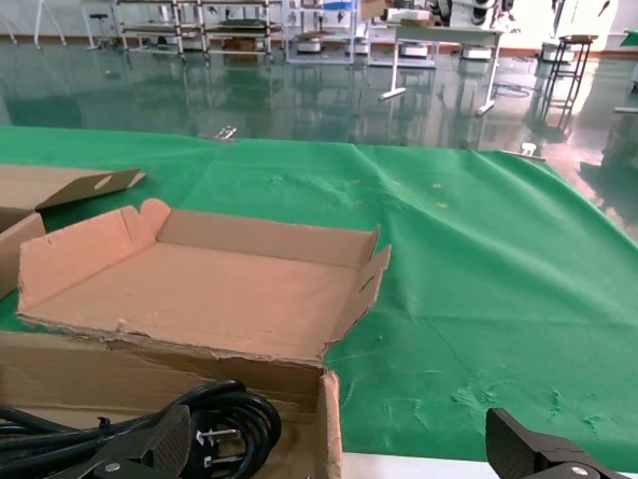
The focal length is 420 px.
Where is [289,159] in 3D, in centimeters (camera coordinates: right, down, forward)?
(-4.5, -12.4, 65.9)

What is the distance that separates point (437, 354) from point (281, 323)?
0.12 m

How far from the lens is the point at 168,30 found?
4881 mm

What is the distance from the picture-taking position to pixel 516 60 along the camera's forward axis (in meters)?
4.67

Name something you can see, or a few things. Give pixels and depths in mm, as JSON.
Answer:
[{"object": "plug", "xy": [210, 421], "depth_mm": 238}]

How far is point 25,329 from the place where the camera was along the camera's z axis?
340 mm

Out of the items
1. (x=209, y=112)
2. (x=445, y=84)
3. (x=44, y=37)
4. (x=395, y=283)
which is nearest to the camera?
(x=395, y=283)

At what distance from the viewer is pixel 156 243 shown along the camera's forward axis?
1.485 feet

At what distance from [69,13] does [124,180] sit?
5863mm

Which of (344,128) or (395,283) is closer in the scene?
(395,283)

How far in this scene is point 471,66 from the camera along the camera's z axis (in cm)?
439.6

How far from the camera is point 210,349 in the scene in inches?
10.63

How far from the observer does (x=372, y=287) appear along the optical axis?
0.30m

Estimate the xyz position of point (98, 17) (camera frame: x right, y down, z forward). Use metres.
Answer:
(-2.588, -2.602, 4.962)

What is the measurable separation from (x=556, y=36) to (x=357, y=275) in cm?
453.0

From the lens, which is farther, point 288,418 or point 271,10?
point 271,10

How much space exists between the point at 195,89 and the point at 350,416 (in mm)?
4022

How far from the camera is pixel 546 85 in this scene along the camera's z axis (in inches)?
154.46
